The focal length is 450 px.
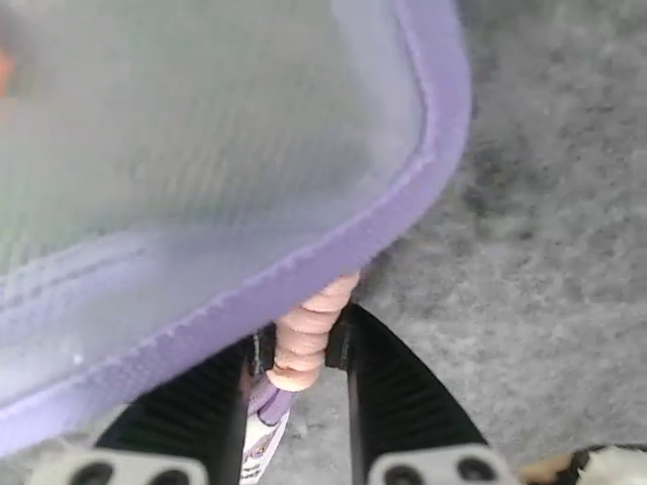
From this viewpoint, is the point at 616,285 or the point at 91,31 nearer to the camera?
the point at 91,31

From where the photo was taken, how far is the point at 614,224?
124 mm

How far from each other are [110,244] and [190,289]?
0.071ft

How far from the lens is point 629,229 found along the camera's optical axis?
125 millimetres

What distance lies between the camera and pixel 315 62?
94mm

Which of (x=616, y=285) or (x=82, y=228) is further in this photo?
(x=616, y=285)

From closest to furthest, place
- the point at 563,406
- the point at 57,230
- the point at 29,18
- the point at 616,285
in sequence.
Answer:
the point at 29,18 → the point at 57,230 → the point at 616,285 → the point at 563,406

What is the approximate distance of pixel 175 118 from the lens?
9.5 cm

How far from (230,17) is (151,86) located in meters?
0.02

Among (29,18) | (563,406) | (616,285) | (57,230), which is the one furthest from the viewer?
(563,406)

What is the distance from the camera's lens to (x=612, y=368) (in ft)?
0.51

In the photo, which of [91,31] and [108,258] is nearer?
[91,31]

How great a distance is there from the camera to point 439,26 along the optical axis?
0.09 meters

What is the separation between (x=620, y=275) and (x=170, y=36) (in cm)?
13.3

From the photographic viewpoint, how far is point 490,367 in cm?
14.8

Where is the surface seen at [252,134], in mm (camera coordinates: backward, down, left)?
(-99, -24, 17)

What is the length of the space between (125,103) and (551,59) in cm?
9.0

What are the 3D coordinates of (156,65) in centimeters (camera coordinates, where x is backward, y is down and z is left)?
(-9.1, -3.5, 3.5)

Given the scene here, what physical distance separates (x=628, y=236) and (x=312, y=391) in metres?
0.10

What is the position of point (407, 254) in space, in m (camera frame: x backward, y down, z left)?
(-0.121, 0.003, -0.020)

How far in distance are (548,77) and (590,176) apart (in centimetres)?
3.0

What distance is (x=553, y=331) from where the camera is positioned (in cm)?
14.2

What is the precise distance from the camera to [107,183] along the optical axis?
4.00 inches
